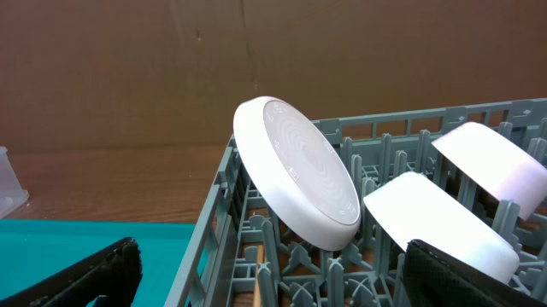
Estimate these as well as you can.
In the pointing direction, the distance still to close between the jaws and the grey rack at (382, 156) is 30.6 centimeters.
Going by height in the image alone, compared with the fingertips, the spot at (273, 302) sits lower.
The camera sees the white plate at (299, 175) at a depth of 23.9 centimeters.
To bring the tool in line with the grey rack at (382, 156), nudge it right.
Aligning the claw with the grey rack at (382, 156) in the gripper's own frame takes 16.5 centimeters right and 10.7 centimeters down.
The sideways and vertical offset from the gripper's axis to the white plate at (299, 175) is 2.4 centimeters right and 4.6 centimeters down.
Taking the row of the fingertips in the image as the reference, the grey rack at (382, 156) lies above it.
